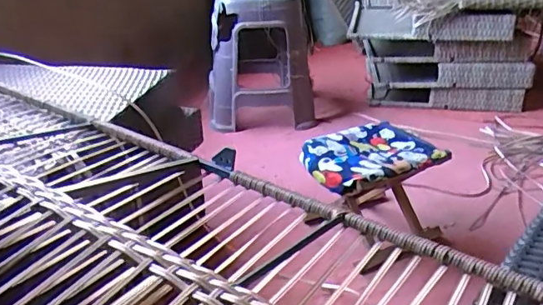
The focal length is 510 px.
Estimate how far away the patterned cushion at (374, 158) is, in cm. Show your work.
Endpoints: (320, 184), (449, 150)
True span ≈ 32.9 cm
Span in the image = √((449 − 320)² + (184 − 150)²) = 133 px
Depth = focal length × true span ÷ span in the image = 510 × 32.9 ÷ 133 = 126.2 cm
